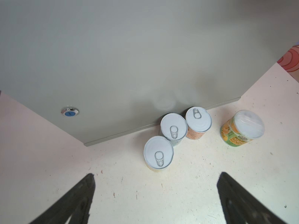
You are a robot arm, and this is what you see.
Q: How big is the gap between the gripper tips and the plain cap at <242, 128>?
Options: 7.6 cm | 31.9 cm | 19.8 cm | 12.3 cm
A: 31.9 cm
Q: Which way to the yellow can at <158, 153> from the tool tip, left or right?
Options: right | left
A: right
Q: Distance the end effector must still advance to draw level with the yellow can at <158, 153>?
Options: 9.3 cm | 17.0 cm
A: 17.0 cm
